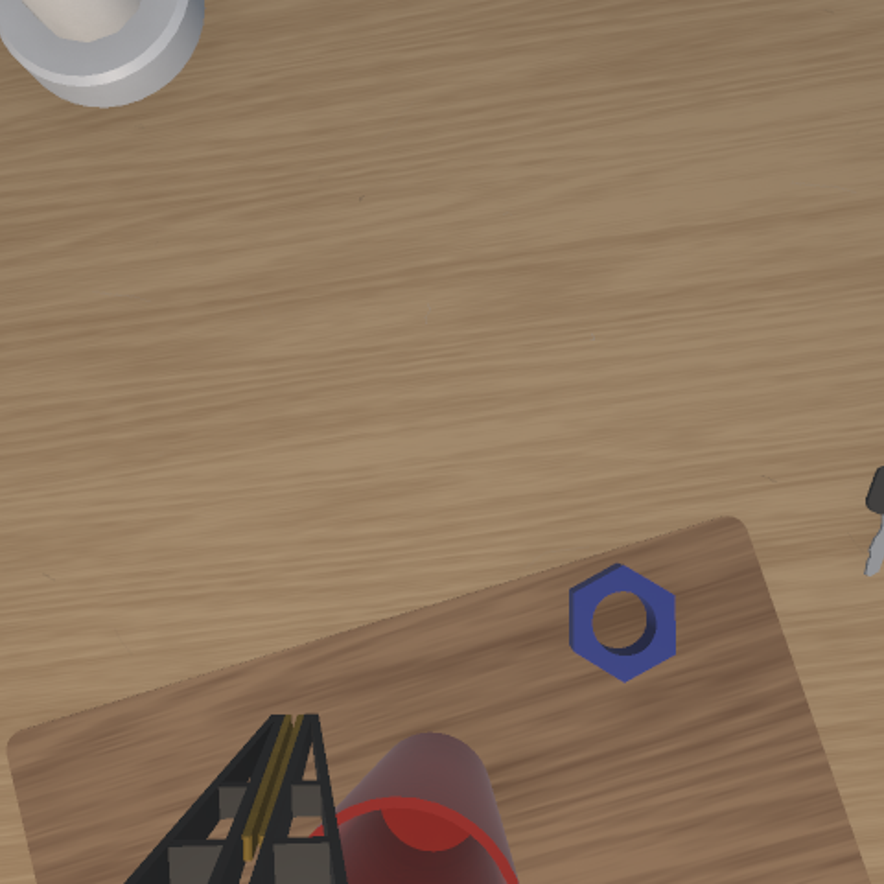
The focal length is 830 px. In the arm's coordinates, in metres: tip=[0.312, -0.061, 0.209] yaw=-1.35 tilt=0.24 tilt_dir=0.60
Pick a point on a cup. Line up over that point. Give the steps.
Cup: pixel (420, 837)
Going straight down, the gripper lands at: (403, 618)
Gap right in the picture ≈ 0.006 m
Gap up in the picture ≈ -0.085 m
Picture right, in the arm's axes = (cos(yaw), sin(yaw)) = (cos(-1.35), sin(-1.35)) = (0.219, -0.976)
Picture up, in the arm's axes = (-sin(yaw), cos(yaw)) = (0.976, 0.219)
Move = gap right × picture right + gap up × picture up = 0.006 × (0.219, -0.976) + (-0.085) × (0.976, 0.219) = (-0.082, -0.024) m
Goal = tip + move = (0.312, -0.061) + (-0.082, -0.024) = (0.230, -0.085) m
Distance to move = √((-0.082)² + (-0.024)²) = 0.085 m
Already lined up (within 0.02 m)? 0.085 ≥ 0.02, so no
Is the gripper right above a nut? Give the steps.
Nut: pixel (654, 630)
Going straight down, the gripper lands at: (403, 618)
Gap right in the picture ≈ 0.100 m
Gap up in the picture ≈ -0.004 m
Picture right, in the arm's axes = (cos(yaw), sin(yaw)) = (cos(-1.35), sin(-1.35)) = (0.219, -0.976)
Picture up, in the arm's axes = (-sin(yaw), cos(yaw)) = (0.976, 0.219)
Move = gap right × picture right + gap up × picture up = 0.100 × (0.219, -0.976) + (-0.004) × (0.976, 0.219) = (0.018, -0.098) m
Goal = tip + move = (0.312, -0.061) + (0.018, -0.098) = (0.330, -0.159) m
Distance to move = √(0.018² + (-0.098)²) = 0.100 m
Lined up (within 0.02 m)? 0.100 ≥ 0.02, so no
